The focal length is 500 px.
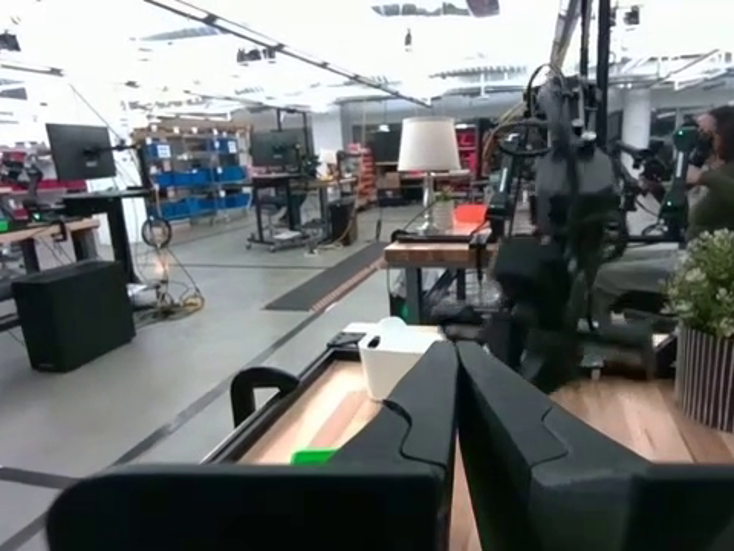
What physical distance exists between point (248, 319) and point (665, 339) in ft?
11.88

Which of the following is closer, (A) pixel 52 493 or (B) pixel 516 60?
(A) pixel 52 493

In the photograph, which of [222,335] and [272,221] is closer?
[222,335]

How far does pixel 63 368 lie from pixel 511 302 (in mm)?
3449

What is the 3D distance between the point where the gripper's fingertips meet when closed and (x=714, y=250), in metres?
0.58

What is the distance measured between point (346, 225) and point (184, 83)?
2.42 m

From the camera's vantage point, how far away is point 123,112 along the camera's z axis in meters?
5.61

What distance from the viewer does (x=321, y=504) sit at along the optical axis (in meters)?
0.04

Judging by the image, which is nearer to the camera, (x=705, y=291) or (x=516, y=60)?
(x=705, y=291)

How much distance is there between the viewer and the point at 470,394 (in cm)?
8.4

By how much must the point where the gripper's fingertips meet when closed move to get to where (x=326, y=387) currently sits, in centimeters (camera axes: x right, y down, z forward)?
(-8.0, 15.0, 64.8)

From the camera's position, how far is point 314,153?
5.80 m

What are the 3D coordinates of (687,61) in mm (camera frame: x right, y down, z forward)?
(2982, -1991, 4316)

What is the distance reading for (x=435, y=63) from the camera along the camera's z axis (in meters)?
5.15

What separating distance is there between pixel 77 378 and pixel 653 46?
17.414 ft

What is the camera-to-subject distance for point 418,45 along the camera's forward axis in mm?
5132

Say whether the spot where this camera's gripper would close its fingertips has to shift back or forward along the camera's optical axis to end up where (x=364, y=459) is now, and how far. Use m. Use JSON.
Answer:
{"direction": "back", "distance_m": 0.049}

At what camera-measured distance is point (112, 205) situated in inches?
167.40

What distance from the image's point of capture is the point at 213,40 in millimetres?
5585

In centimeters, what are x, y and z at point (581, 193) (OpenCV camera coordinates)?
(17.7, -6.7, 39.1)

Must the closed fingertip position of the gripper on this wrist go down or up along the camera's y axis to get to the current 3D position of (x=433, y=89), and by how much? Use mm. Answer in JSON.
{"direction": "up", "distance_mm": 2000}

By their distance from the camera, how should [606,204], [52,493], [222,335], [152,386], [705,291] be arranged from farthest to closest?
[222,335], [152,386], [52,493], [705,291], [606,204]

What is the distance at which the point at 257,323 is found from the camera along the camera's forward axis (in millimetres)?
3922

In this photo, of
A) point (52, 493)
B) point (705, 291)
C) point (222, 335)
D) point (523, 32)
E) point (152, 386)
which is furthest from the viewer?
point (523, 32)

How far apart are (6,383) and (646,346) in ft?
11.93

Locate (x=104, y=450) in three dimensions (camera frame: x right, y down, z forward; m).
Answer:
(-1.157, 0.779, 2.302)

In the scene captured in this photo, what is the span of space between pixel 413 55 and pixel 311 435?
5.21m
